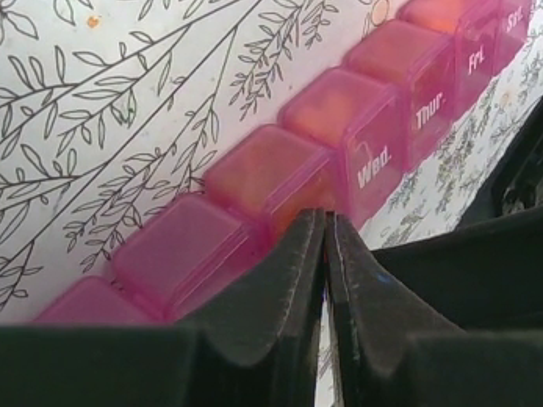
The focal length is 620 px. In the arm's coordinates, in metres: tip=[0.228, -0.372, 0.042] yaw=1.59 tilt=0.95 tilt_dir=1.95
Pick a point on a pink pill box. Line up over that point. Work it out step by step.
Pink pill box: at (410, 57)
Going straight down, the gripper lands at: (242, 183)
Offset right in the image ~ 0.051 m
Offset up in the image ~ 0.023 m
Image right, in the arm's axes = (cos(yaw), sin(yaw)) = (cos(1.59), sin(1.59)) = (-0.019, 1.000)
Image up, in the arm's axes = (-sin(yaw), cos(yaw)) = (-1.000, -0.019)
Move = offset right * image right + offset up * image up = 0.051 * (-0.019, 1.000) + 0.023 * (-1.000, -0.019) = (-0.024, 0.051) m
Goal = tip + move = (0.228, -0.372) + (-0.024, 0.051) = (0.204, -0.321) m
Distance to move = sqrt((-0.024)**2 + 0.051**2) = 0.056 m
Lined up to begin with (within 0.02 m)? 0.056 >= 0.02, so no
